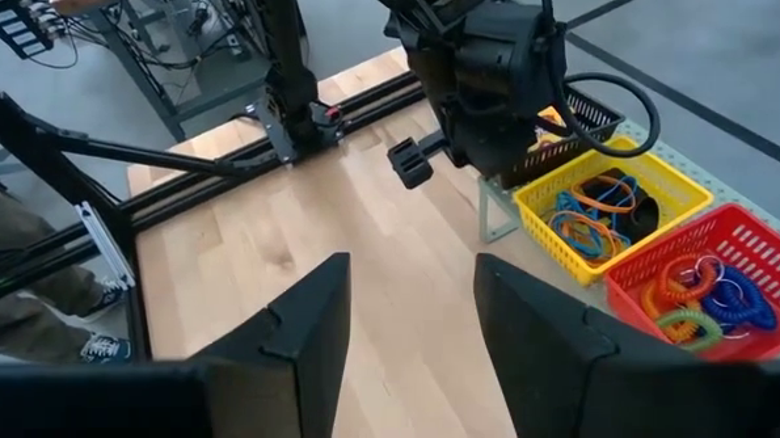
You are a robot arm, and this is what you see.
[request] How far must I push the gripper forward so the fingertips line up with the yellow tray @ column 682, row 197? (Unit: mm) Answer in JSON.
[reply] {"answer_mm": 311}
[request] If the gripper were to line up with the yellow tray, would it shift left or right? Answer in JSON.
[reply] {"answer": "right"}
